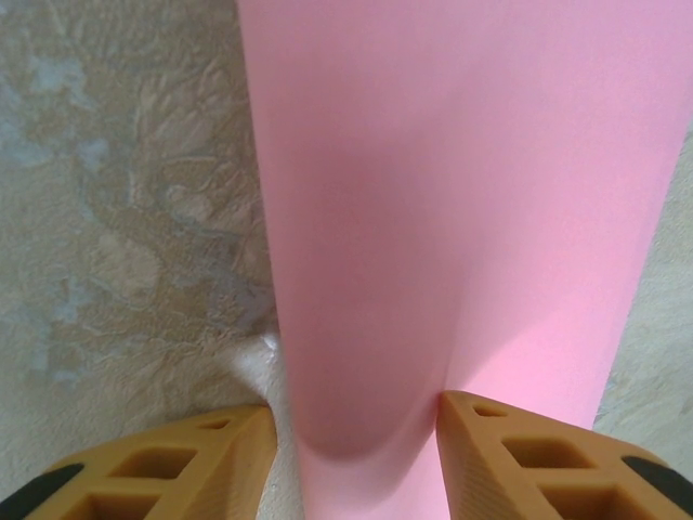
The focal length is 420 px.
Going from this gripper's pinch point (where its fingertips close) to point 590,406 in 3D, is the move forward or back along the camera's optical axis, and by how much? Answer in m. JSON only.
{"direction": "forward", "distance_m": 0.019}

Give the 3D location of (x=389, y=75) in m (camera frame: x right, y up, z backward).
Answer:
(0.006, 0.025, -0.058)

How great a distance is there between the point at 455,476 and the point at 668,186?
7.0cm

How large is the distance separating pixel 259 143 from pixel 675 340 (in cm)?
11.7

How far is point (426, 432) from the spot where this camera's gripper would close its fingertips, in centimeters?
1.9

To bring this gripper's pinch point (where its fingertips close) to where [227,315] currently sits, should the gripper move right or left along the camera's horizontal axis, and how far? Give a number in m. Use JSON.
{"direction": "left", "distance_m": 0.019}

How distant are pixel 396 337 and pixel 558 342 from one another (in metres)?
0.042

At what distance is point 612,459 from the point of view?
0.062m

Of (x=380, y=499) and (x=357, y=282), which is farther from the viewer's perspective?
(x=380, y=499)

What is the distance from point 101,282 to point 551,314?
0.085 metres

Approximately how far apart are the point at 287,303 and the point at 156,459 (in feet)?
0.114

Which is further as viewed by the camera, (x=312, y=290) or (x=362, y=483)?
(x=362, y=483)

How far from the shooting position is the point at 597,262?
8.7 centimetres

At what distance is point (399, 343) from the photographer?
0.080 metres

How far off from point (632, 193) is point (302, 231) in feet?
0.212

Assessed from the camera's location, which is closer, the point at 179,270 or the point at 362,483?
the point at 179,270

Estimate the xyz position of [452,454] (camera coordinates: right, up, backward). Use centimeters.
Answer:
(2.1, -3.8, -8.2)

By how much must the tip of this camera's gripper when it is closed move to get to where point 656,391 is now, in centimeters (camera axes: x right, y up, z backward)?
(8.9, -0.4, -2.5)

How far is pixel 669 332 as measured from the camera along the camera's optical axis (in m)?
0.106

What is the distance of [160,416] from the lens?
73 mm

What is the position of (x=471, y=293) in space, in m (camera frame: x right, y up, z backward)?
(0.024, -0.007, -0.080)

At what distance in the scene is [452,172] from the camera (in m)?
0.067

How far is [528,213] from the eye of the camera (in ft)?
0.247

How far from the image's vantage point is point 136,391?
0.070 metres

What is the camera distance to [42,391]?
0.065 m
